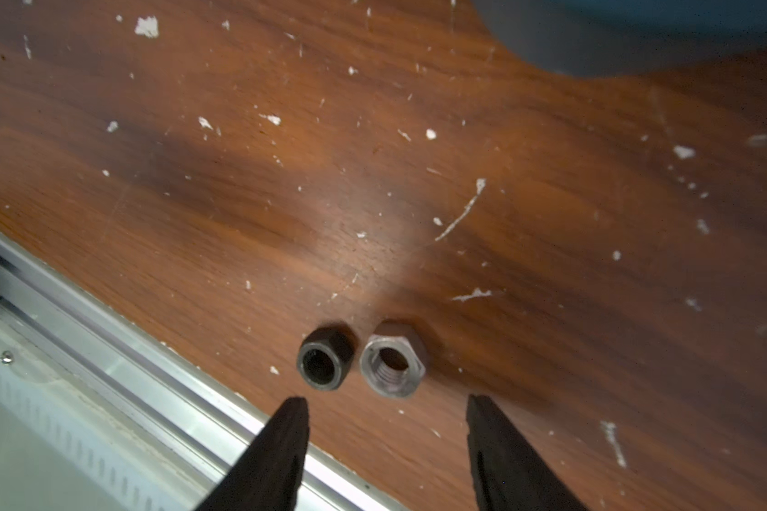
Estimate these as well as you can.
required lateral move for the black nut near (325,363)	left
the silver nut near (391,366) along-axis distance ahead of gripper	3.1 centimetres
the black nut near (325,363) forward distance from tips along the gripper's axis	3.5 centimetres
